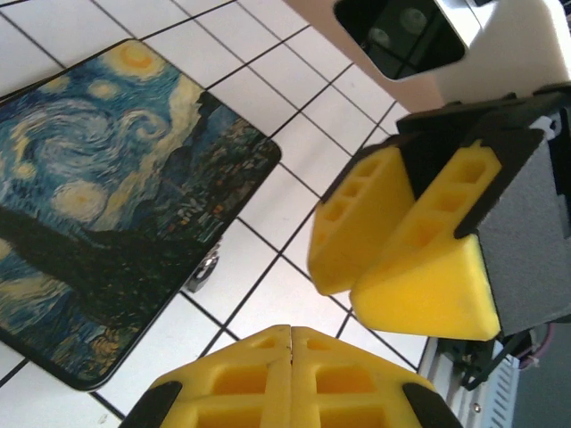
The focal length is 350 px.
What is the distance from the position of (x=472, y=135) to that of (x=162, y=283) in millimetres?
199

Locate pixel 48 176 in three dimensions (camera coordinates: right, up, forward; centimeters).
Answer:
(-15.8, 2.6, 23.4)

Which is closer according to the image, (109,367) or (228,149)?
(109,367)

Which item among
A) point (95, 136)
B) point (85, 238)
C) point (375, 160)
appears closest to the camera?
point (375, 160)

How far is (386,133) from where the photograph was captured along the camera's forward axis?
1.840ft

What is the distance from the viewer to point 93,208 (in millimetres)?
237

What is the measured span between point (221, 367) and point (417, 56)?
0.412 ft

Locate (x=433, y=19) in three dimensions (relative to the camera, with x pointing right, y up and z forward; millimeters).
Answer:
(50, 66, 117)

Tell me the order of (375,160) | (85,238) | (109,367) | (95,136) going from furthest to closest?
(95,136)
(85,238)
(109,367)
(375,160)

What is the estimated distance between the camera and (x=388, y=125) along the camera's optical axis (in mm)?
572

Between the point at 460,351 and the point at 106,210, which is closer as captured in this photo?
the point at 106,210

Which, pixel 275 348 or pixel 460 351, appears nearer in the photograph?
pixel 275 348

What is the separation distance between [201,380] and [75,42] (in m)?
0.456

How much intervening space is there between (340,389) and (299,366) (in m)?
0.011

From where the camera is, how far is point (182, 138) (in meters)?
0.292

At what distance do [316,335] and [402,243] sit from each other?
0.128 ft

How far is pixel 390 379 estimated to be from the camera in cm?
6.5

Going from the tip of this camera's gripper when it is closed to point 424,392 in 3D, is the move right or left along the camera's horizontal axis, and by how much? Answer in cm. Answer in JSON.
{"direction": "right", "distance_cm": 2.3}

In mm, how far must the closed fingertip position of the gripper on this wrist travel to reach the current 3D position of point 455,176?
70

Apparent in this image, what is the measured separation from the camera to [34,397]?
0.813 ft

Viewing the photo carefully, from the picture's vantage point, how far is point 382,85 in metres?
0.621

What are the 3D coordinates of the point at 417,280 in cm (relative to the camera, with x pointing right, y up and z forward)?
(3.6, -1.7, 9.5)

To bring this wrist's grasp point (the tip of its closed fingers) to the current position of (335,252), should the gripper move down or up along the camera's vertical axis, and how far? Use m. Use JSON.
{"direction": "up", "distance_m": 0.020}

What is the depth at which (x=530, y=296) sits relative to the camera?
99 mm

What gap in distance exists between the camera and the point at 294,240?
0.397 meters

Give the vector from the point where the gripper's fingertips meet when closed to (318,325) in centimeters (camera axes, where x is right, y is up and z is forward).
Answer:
(3.4, -7.9, 26.8)
